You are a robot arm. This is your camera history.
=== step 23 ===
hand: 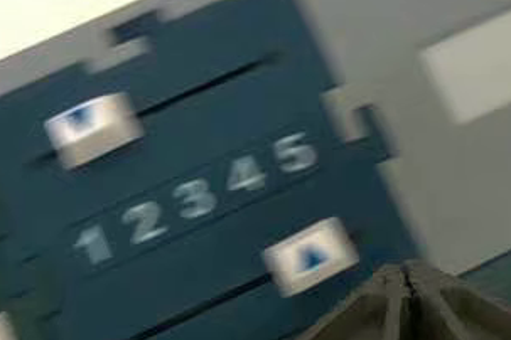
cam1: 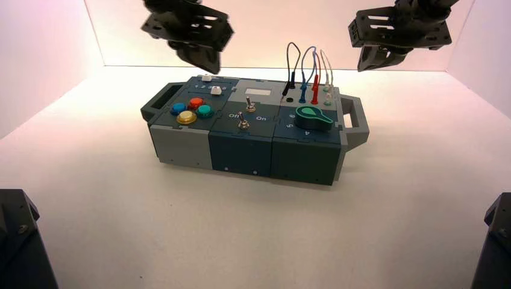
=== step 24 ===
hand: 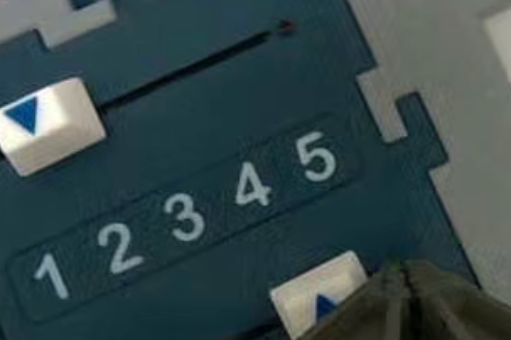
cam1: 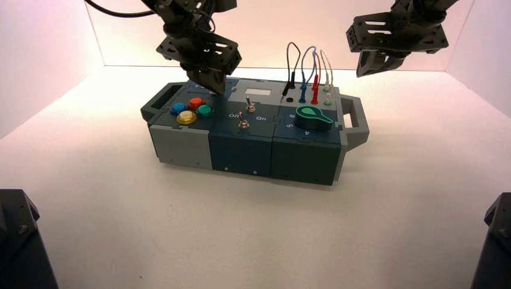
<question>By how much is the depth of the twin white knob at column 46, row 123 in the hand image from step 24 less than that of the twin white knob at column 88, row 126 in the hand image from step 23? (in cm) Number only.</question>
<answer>5.1</answer>
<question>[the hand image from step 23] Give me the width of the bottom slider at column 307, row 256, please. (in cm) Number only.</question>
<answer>1.4</answer>
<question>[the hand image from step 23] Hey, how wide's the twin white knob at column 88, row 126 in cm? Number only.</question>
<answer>1.4</answer>
